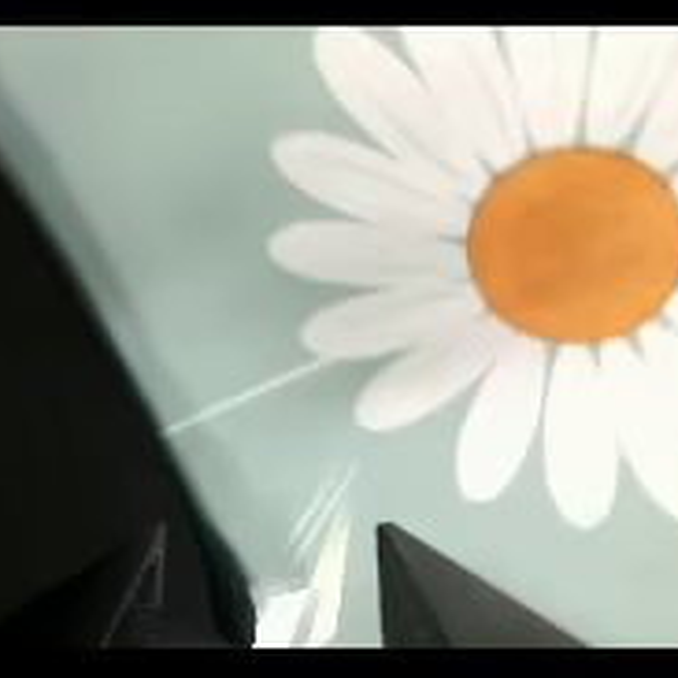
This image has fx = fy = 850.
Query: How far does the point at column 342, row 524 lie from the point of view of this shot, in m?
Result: From where the picture was taken, the point at column 342, row 524 is about 0.23 m away.
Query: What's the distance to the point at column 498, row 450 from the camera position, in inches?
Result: The z-distance from the camera to the point at column 498, row 450 is 8 in.
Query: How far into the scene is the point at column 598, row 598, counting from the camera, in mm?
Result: In camera coordinates, the point at column 598, row 598 has a depth of 212 mm.
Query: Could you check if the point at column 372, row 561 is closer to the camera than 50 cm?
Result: yep
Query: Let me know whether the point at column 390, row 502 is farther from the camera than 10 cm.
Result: yep
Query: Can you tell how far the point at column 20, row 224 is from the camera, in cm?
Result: In this image, the depth of the point at column 20, row 224 is roughly 22 cm.
